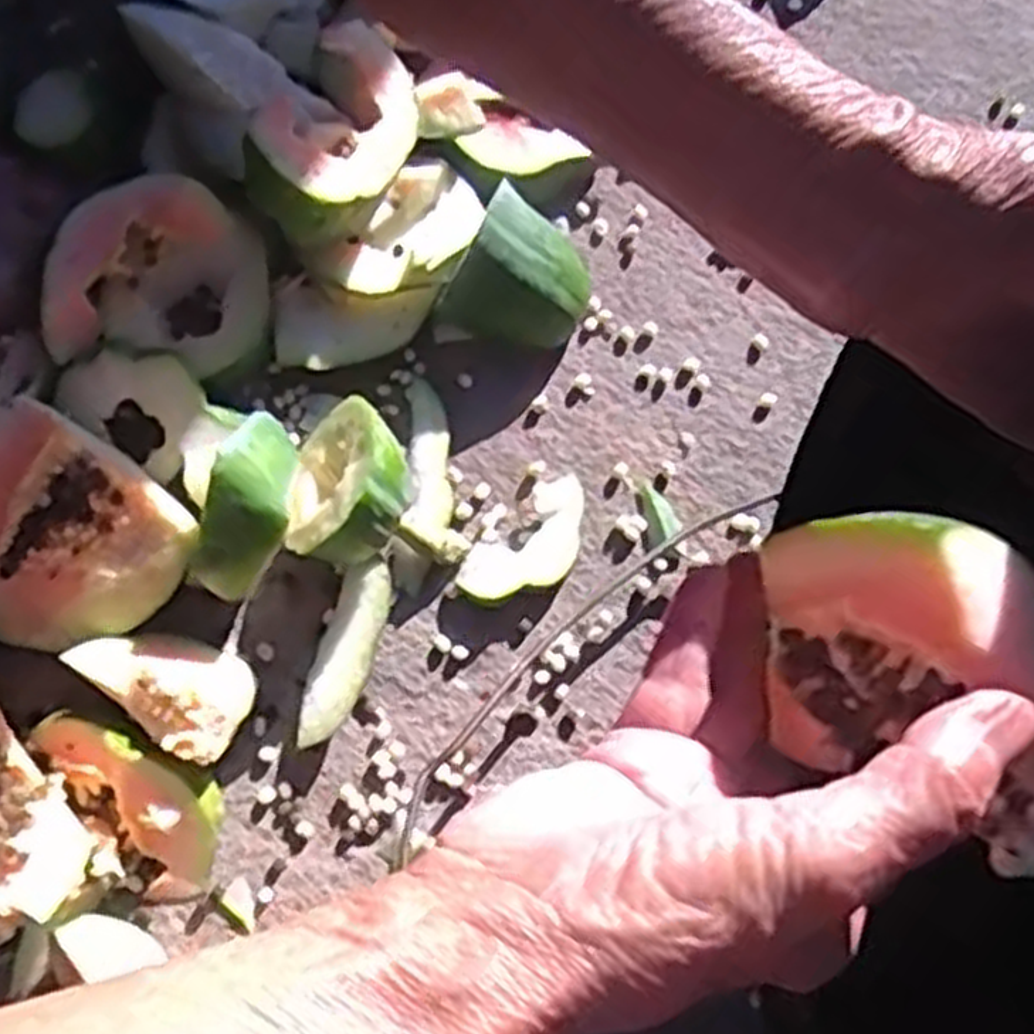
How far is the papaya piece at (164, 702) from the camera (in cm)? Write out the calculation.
Endpoints: (69, 648), (230, 746)
True size ≈ 7.5 cm
Apparent size = √((230 - 69)² + (746 - 648)²) = 188 px
Focal length ≈ 1100 px
Depth = focal length × true size / apparent size = 1100 × 7.5 / 188 = 43.9 cm
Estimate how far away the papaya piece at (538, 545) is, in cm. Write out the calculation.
Endpoints: (461, 594), (579, 481)
True size ≈ 7.0 cm
Apparent size = √((579 - 461)² + (594 - 481)²) = 163 px
Depth = focal length × true size / apparent size = 1100 × 7.0 / 163 = 47.2 cm
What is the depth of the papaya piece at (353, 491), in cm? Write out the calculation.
Endpoints: (346, 398), (346, 566)
True size ≈ 6.9 cm
Apparent size = 566 - 398 = 168 px
Depth = focal length × true size / apparent size = 1100 × 6.9 / 168 = 45.2 cm
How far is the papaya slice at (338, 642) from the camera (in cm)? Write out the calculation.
Endpoints: (378, 557), (312, 747)
True size ≈ 8.4 cm
Apparent size = √((378 - 312)² + (747 - 557)²) = 201 px
Depth = focal length × true size / apparent size = 1100 × 8.4 / 201 = 46.0 cm
